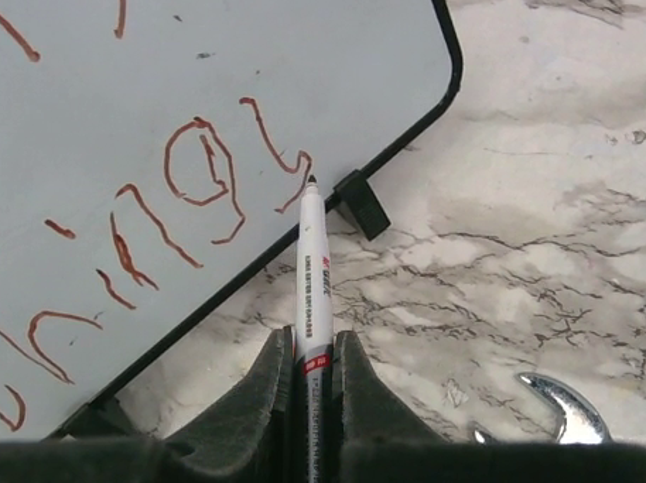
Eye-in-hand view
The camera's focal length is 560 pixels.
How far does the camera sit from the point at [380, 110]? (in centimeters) 22.5 centimeters
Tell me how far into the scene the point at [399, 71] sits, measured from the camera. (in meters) 0.220 meters
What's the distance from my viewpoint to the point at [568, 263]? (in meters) 0.235 meters
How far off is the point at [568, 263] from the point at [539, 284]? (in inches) 0.6 inches
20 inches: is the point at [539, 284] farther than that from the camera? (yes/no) No
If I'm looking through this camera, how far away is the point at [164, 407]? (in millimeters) 244 millimeters
